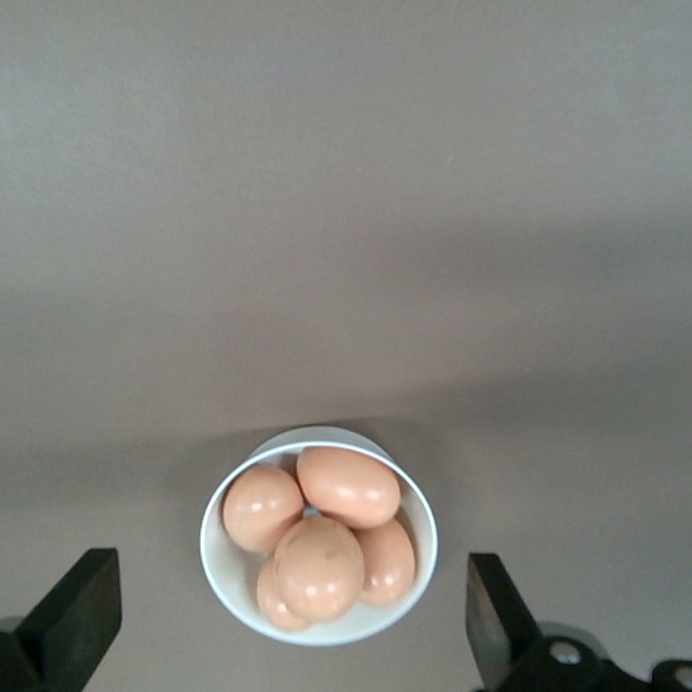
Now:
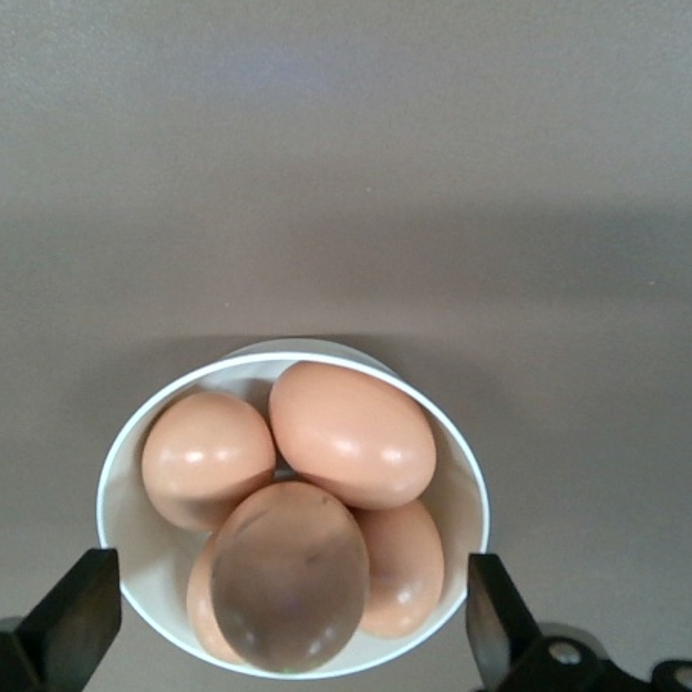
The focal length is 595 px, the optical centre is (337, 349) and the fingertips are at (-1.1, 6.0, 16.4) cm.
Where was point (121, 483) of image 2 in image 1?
[213, 527]
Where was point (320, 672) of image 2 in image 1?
[342, 636]
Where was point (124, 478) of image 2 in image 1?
[214, 524]
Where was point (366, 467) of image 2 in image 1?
[358, 504]
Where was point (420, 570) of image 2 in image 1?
[398, 563]
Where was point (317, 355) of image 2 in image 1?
[323, 443]
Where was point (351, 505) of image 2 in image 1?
[351, 527]
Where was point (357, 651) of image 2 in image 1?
[359, 617]
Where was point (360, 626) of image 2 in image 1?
[364, 601]
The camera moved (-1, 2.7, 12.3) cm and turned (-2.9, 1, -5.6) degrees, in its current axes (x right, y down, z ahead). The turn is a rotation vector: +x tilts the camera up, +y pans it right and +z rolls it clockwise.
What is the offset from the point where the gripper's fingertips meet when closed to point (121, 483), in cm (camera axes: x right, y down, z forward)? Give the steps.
In image 1: (213, 527)
Lens distortion: small
Corrected for the turn = (213, 527) rotated by (2.9, -1, 5.6) degrees = (189, 482)
Shift in x = 189 - 121 = 68 px
Pixels from centre = 189 - 337 = -148 px
Depth = (focal length · move right - pixels from centre · move ahead) / shift = (595 · (-1) - (-148) · 12.3) / 68 = (-595 - (-1820.4)) / 68 = 1225.4 / 68 = 18.0 cm
Right of the camera = (x - centre x) · depth / focal length = (121 - 337) · 18.0 / 595 = -6.5 cm
Down from the camera = (y - centre y) · depth / focal length = (483 - 349) · 18.0 / 595 = 4.1 cm
From the fingertips = (right, down, depth) - fingertips = (-6.5, 4.1, 18.0) - (-1.1, 6.0, 16.4) = (-5.4, -1.9, 1.6) cm
If I closed now, would that point be between the fingertips? no
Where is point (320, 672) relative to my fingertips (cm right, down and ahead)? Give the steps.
In image 1: (342, 636)
Lens distortion: small
Corrected for the turn = (342, 636) rotated by (2.9, -1, 5.6) degrees = (306, 599)
Shift in y = 599 - 672 = -73 px
Pixels from centre = 599 - 349 = 250 px
Depth = (focal length · move down - pixels from centre · move ahead) / shift = (595 · 2.7 - 250 · 12.3) / (-73) = (1606.5 - 3075) / (-73) = -1468.5 / (-73) = 20.1 cm
Right of the camera = (x - centre x) · depth / focal length = (320 - 337) · 20.1 / 595 = -0.6 cm
Down from the camera = (y - centre y) · depth / focal length = (672 - 349) · 20.1 / 595 = 10.9 cm
From the fingertips = (right, down, depth) - fingertips = (-0.6, 10.9, 20.1) - (-1.1, 6.0, 16.4) = (0.5, 4.9, 3.7) cm
If I closed now, would that point be between the fingertips? no
